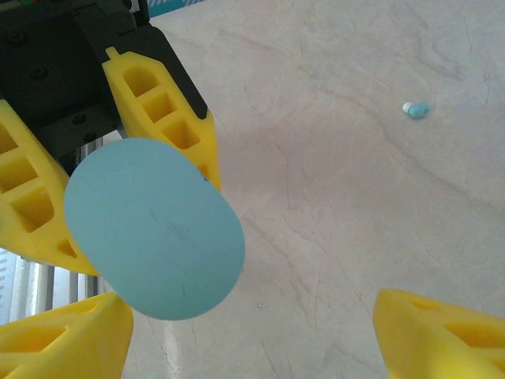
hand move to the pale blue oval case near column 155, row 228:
left 2.7 cm, then up 2.5 cm, then forward 0.4 cm
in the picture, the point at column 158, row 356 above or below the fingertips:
below
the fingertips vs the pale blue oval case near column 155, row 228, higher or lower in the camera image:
lower
